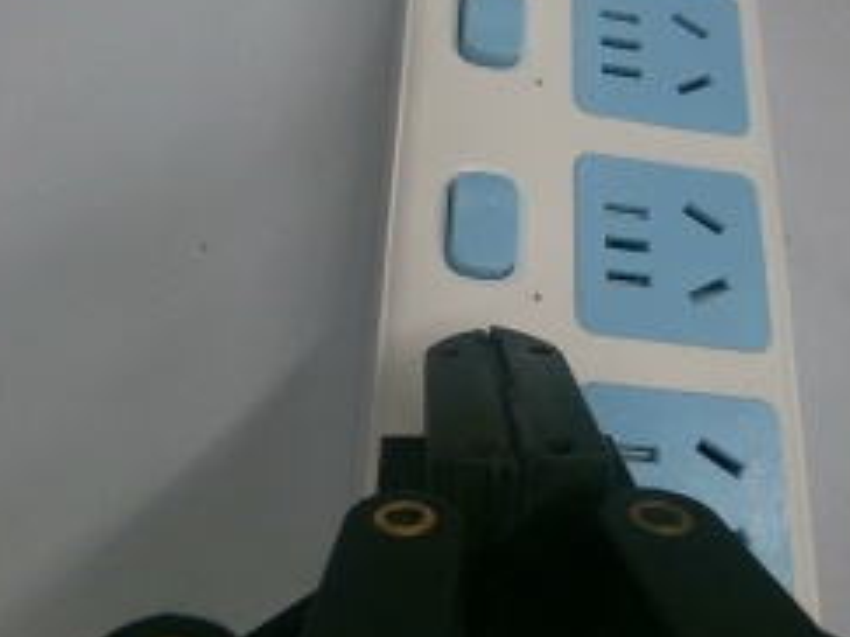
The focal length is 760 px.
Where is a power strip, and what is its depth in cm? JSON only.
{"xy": [582, 222], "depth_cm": 13.3}
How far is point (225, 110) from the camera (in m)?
0.160
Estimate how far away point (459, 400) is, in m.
0.086
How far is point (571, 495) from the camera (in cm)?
7.6
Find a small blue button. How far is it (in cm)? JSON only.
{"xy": [491, 15], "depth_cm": 14.1}
